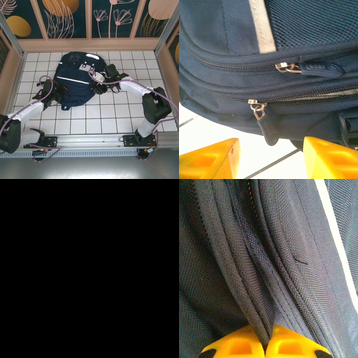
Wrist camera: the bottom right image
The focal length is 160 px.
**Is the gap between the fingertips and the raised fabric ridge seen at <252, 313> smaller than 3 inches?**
Yes.

